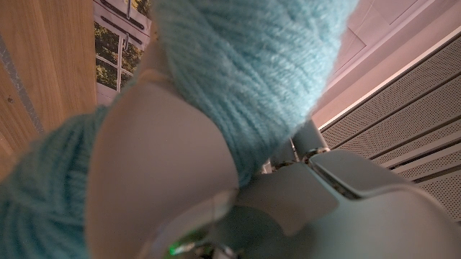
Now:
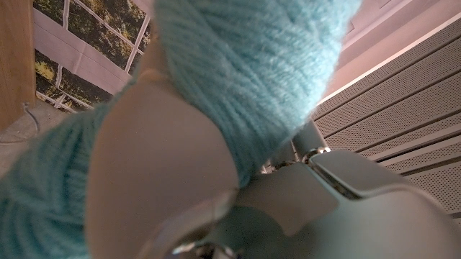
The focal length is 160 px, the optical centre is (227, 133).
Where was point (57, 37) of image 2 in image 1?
[113, 99]
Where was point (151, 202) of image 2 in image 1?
moved
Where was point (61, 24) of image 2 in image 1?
[115, 89]
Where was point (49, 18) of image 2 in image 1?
[107, 87]
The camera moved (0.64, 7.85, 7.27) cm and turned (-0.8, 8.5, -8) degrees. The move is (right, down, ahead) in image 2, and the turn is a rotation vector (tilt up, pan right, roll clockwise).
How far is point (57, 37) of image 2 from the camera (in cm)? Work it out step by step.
Same point in image 1: (113, 99)
Lens distortion: small, but non-square pixels can throw off triangulation
Depth: about 54.6 cm
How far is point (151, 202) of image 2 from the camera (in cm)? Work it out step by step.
Same point in image 1: it moved, so can't triangulate
Depth: about 5.4 cm
